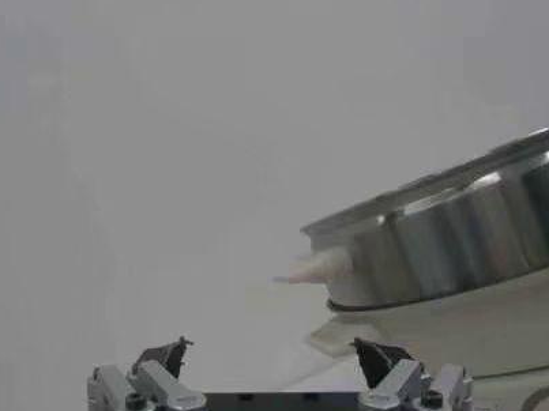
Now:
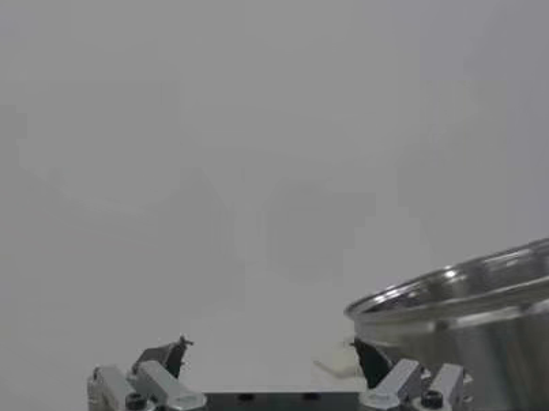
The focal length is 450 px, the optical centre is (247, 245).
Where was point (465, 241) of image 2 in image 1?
[416, 175]
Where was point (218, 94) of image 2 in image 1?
[164, 35]
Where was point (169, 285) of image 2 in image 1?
[128, 233]
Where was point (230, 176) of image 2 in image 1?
[183, 119]
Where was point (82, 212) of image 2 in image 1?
[31, 164]
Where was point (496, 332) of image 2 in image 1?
[439, 213]
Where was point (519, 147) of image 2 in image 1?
[464, 81]
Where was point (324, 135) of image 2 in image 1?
[275, 75]
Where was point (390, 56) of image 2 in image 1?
out of view
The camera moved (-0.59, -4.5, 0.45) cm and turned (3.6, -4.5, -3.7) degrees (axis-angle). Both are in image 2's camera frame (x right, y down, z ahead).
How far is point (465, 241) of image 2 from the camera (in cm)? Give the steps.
Same point in image 1: (416, 175)
Lens distortion: small
Without the rotation = (416, 175) rotated by (-3.6, 4.5, 3.7) degrees = (460, 214)
Disparity in y = 214 − 241 = -27 px
Pixels from centre = 214 − 245 = -31 px
Depth = (focal length × move down − pixels from centre × move ahead) ÷ disparity = (450 × (-4.5) − (-31) × 0.45) ÷ (-27) = (-2025 − (-13.95)) ÷ (-27) = -2011.05 ÷ (-27) = 74.5 cm
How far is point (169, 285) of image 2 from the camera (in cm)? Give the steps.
Same point in image 1: (128, 233)
Lens distortion: small
Without the rotation = (128, 233) rotated by (-3.6, 4.5, 3.7) degrees = (165, 255)
Disparity in y = 255 − 285 = -30 px
Pixels from centre = 255 − 245 = 10 px
Depth = (focal length × move down − pixels from centre × move ahead) ÷ disparity = (450 × (-4.5) − 10 × 0.45) ÷ (-30) = (-2025 − 4.5) ÷ (-30) = -2029.5 ÷ (-30) = 67.7 cm
